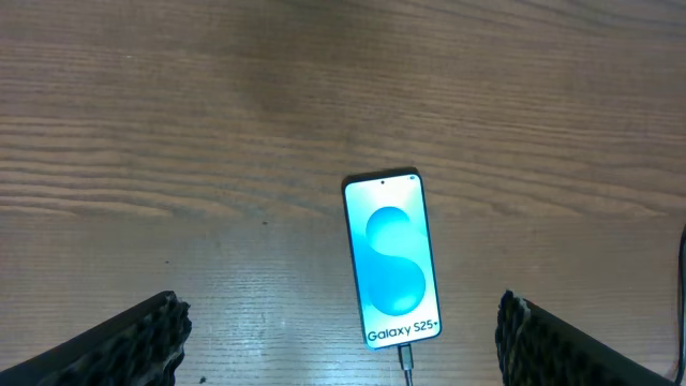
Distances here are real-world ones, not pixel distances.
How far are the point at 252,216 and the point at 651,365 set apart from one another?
17.69 inches

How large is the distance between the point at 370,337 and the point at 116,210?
0.814 ft

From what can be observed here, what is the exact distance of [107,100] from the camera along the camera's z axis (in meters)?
0.292

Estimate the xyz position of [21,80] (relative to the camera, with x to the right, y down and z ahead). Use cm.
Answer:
(-26.5, -9.2, 28.2)

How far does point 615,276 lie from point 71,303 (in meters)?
0.523

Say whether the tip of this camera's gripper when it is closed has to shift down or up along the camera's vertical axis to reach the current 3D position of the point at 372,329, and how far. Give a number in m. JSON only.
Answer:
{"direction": "down", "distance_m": 0.091}

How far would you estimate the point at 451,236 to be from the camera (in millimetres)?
339

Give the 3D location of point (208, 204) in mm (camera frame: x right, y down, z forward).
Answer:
(-120, 9, 305)

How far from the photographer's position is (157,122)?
0.977ft

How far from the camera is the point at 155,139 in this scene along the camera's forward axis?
0.298 m

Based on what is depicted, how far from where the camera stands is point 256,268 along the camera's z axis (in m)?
0.311

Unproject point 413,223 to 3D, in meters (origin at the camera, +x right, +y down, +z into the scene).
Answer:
(0.062, 0.028, 0.322)

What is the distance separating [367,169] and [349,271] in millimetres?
96

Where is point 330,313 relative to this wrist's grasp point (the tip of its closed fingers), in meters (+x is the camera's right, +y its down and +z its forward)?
(-0.013, 0.077, 0.226)

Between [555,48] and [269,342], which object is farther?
[555,48]

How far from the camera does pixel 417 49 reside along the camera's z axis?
333mm

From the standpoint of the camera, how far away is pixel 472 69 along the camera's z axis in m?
0.341

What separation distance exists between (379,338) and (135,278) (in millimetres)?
221

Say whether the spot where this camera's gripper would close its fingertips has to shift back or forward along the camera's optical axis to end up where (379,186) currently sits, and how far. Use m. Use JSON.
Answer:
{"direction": "forward", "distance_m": 0.223}

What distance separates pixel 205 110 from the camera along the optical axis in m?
0.304

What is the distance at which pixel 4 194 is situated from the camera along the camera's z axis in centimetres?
28.1

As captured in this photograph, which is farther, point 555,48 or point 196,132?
point 555,48

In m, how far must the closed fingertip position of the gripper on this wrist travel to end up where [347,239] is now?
0.228

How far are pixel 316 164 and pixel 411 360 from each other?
0.674 ft
